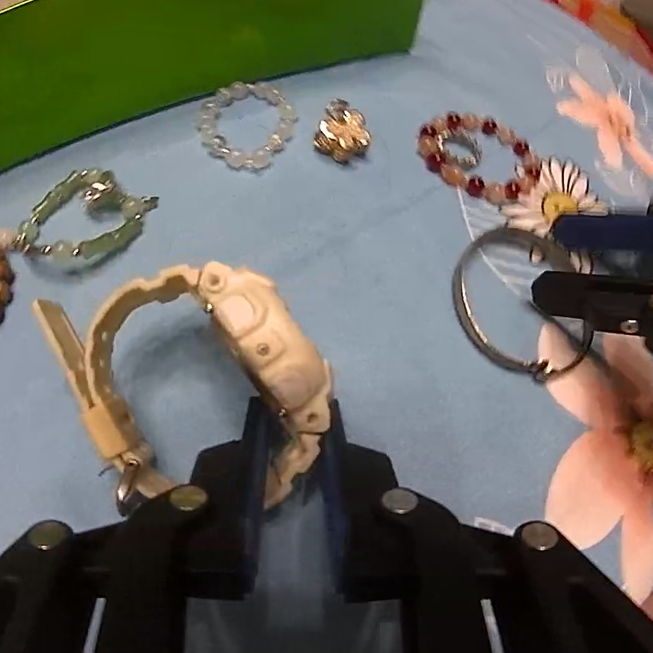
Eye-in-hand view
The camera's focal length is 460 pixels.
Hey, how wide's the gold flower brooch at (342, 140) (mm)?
23 millimeters.
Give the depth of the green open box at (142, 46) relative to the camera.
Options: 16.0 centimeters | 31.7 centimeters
16.0 centimeters
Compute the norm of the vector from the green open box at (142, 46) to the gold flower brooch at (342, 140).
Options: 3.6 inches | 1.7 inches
3.6 inches
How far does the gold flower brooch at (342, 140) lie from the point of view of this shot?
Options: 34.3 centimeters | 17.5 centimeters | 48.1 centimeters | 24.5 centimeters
17.5 centimeters
